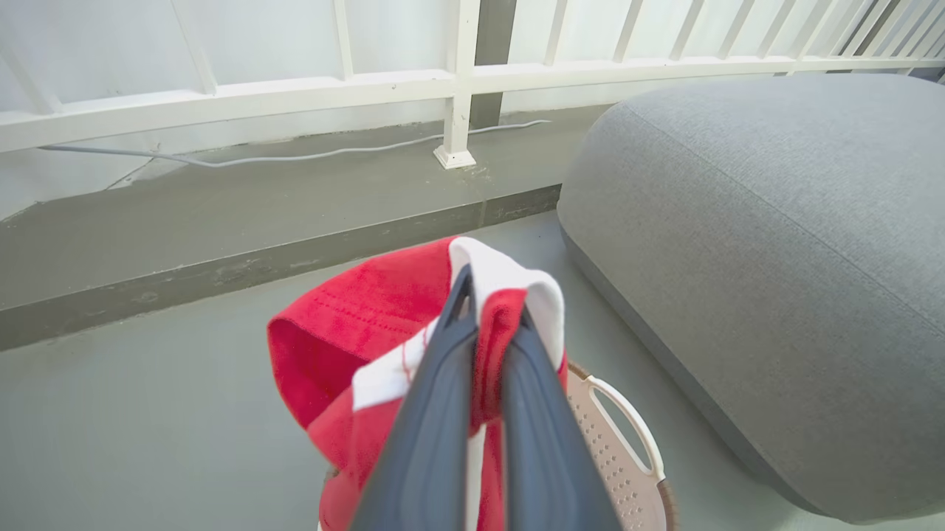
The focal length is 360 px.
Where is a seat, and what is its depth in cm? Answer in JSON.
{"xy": [775, 243], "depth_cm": 33.8}
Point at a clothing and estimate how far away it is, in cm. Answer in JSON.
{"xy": [347, 325], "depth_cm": 13.1}
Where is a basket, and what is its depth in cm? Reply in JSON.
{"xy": [627, 458], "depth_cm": 35.6}
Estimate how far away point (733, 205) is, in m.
0.37
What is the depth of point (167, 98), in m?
0.47
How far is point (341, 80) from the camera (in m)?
0.56
